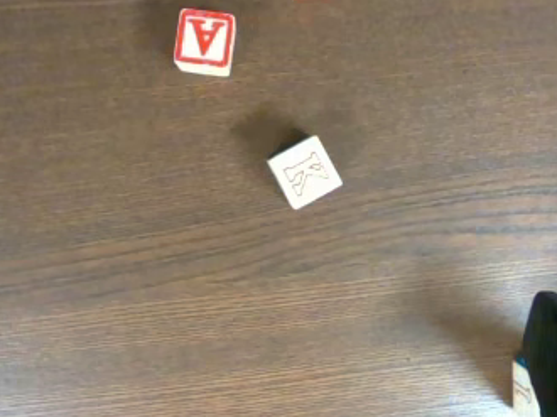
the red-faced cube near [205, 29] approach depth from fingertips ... 0.221 m
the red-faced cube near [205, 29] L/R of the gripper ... left
